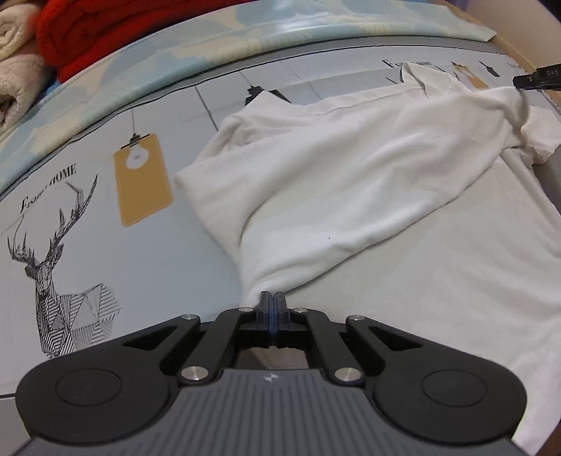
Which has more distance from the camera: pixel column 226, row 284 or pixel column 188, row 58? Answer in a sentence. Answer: In this photo, of pixel column 188, row 58 and pixel column 226, row 284, the more distant one is pixel column 188, row 58.
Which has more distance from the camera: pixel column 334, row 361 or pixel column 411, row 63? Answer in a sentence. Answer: In this photo, of pixel column 411, row 63 and pixel column 334, row 361, the more distant one is pixel column 411, row 63.
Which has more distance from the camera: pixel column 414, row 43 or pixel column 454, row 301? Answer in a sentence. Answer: In this photo, of pixel column 454, row 301 and pixel column 414, row 43, the more distant one is pixel column 414, row 43.
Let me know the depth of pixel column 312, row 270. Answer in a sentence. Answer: Seen from the camera, pixel column 312, row 270 lies at a depth of 18.6 cm.
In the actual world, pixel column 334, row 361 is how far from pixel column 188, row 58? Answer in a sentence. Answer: A string stretched from pixel column 334, row 361 to pixel column 188, row 58 would measure 44.8 cm.
